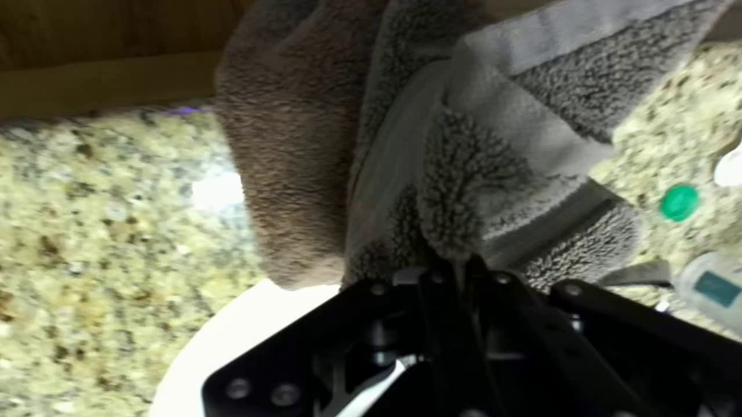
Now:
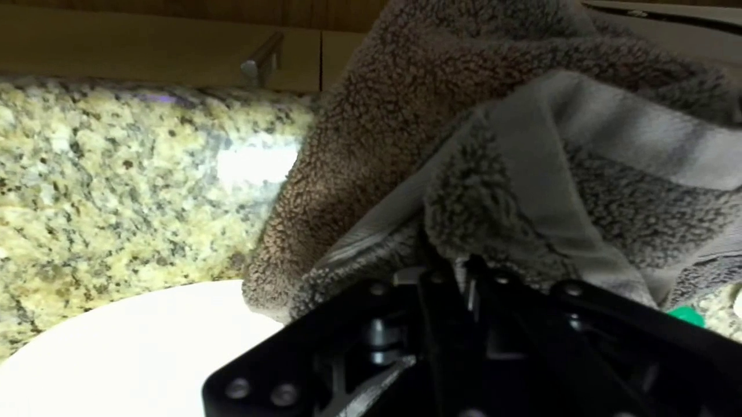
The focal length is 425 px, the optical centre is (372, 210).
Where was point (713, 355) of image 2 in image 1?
on the gripper
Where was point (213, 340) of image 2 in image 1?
hidden
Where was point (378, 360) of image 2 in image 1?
moved
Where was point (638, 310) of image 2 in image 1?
on the gripper
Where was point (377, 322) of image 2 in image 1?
on the gripper
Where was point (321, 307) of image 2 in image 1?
on the gripper
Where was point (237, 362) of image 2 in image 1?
on the gripper
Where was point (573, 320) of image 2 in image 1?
on the gripper
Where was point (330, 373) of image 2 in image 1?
on the gripper
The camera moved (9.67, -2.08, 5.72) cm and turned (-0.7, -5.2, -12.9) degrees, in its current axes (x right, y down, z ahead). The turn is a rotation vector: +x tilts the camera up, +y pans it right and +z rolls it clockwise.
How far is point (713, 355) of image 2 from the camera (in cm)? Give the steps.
Match in image 1: it moves with the camera, so can't triangulate
Depth: about 9.4 cm
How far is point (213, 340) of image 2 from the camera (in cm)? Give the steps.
Match in image 1: hidden, so can't triangulate
Depth: about 25.4 cm
